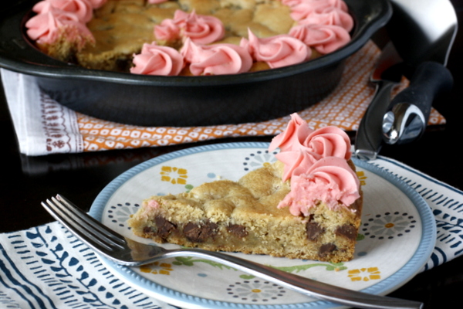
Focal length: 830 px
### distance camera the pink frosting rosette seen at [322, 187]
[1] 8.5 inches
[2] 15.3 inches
2

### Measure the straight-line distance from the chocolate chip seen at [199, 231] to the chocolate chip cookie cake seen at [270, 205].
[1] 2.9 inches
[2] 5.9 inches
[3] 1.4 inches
3

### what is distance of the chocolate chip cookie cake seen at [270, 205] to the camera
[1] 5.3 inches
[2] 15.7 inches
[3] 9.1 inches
2

